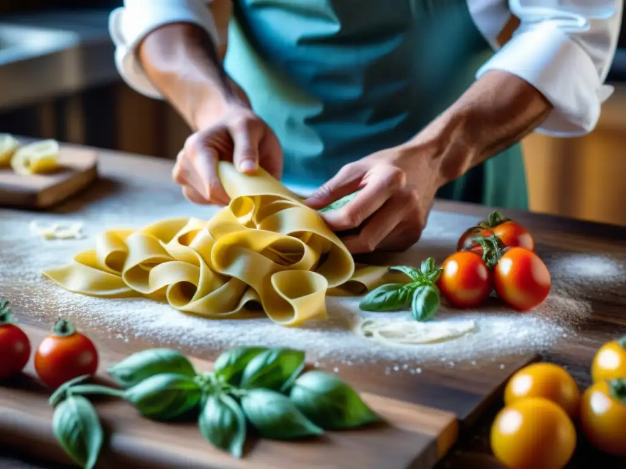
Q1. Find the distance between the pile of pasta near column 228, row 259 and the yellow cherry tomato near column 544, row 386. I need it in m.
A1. It comes to 0.322 m.

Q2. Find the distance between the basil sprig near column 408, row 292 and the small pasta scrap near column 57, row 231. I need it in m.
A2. It comes to 0.379 m.

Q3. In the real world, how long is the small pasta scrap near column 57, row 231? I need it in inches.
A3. Around 2.0 in, longest side.

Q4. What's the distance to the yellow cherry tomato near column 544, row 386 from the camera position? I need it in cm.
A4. I'd say 89.5 cm.

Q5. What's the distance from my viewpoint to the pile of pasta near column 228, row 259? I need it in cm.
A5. Around 110.2 cm.

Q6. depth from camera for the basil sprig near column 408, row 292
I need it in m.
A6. Close to 1.078 m.

